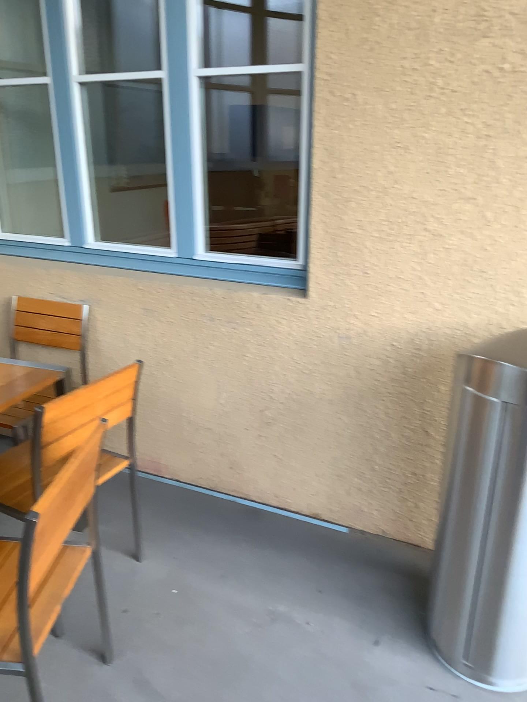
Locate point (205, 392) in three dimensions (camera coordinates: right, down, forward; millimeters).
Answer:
(-254, 220, 2613)

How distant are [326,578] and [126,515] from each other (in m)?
0.94

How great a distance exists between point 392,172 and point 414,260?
1.02 ft

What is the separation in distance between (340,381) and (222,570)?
0.87m

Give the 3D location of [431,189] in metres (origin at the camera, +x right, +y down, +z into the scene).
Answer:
(0.57, -0.52, 1.95)

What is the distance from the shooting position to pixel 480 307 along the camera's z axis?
1.99 meters

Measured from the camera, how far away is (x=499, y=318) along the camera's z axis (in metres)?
1.97

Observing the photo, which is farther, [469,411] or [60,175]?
[60,175]

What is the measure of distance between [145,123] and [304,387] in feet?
9.37

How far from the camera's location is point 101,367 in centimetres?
284

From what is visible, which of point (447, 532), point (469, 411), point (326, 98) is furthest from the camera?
point (326, 98)

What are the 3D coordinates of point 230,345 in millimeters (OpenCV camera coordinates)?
(-136, 10, 2488)

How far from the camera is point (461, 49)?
1789 mm

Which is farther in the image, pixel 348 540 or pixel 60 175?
pixel 60 175

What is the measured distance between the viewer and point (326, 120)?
205 cm

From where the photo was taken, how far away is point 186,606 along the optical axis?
81.4 inches

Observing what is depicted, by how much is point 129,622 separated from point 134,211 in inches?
125

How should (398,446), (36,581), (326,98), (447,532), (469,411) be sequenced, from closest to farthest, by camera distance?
(36,581) → (469,411) → (447,532) → (326,98) → (398,446)

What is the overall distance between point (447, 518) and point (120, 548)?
1.33 m

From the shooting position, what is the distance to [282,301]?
2328 millimetres

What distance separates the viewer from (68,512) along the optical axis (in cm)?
131

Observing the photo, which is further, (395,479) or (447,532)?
(395,479)

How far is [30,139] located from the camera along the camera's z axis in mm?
3369
